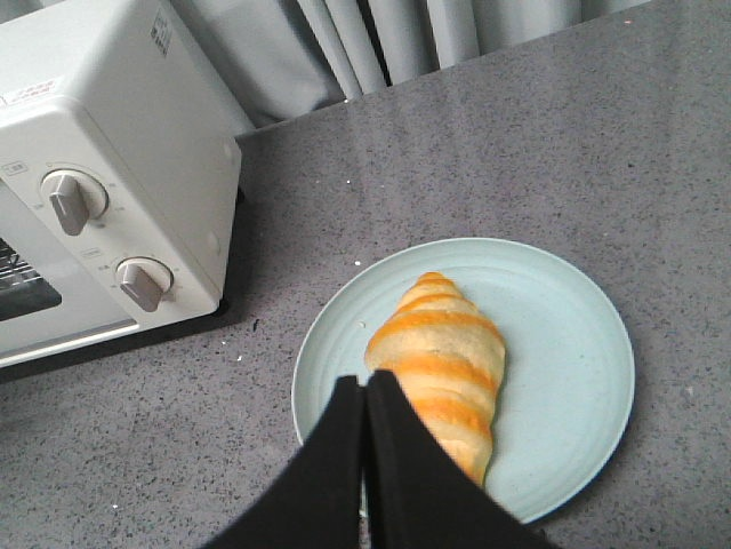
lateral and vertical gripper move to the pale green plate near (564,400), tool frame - 0.113 m to the right; 0.115 m down.
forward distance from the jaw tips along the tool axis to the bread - 0.179 m.
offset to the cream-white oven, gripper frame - 0.149 m to the left; 0.031 m up; 0.256 m forward.
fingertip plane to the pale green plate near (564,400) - 0.171 m.
